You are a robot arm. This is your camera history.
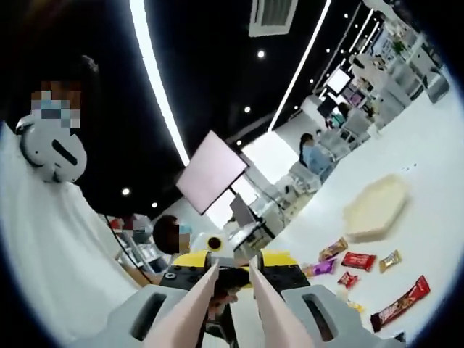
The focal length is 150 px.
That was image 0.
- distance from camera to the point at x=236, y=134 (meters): 4.61
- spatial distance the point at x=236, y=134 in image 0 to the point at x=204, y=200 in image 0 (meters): 3.78
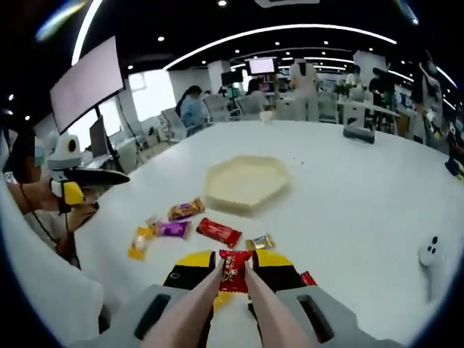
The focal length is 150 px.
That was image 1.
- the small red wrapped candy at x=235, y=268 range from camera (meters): 0.10
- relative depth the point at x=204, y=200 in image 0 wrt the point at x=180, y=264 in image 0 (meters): 1.09
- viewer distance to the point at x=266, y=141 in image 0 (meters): 5.74
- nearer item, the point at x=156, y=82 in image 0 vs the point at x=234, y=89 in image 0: point at x=156, y=82 in image 0
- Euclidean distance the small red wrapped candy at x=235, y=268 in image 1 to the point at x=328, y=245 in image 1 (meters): 0.18
